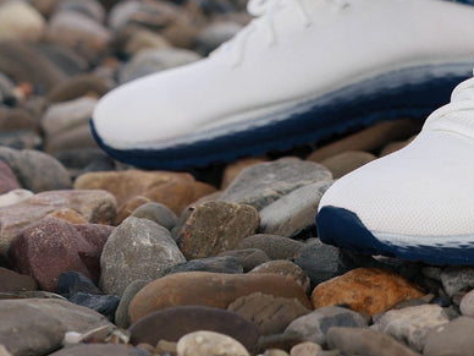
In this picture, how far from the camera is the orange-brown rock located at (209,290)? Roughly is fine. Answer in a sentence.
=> The orange-brown rock located at (209,290) sits about 4 feet away.
